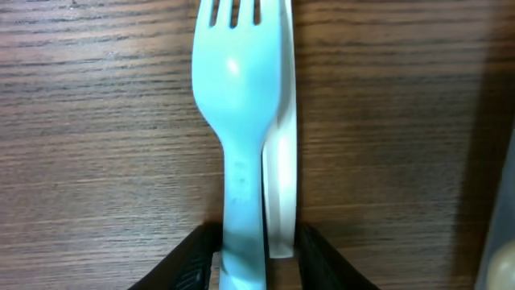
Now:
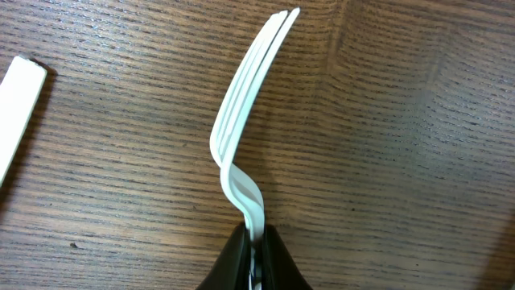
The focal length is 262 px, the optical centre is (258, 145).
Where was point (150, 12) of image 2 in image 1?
out of view
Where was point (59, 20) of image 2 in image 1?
out of view
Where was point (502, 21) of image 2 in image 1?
out of view
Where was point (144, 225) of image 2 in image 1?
[30, 43]
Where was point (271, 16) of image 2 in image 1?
out of view
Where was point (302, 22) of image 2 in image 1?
out of view
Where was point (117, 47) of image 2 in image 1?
out of view
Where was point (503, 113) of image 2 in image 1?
out of view
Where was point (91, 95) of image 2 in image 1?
out of view
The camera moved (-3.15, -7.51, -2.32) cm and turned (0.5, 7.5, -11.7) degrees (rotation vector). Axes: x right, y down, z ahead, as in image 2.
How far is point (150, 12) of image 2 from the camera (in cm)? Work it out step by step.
Match in image 1: out of view, so can't triangulate
Estimated depth ~ 7.7 cm
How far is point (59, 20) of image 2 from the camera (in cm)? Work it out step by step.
Match in image 1: out of view, so can't triangulate
Estimated depth ~ 7.6 cm
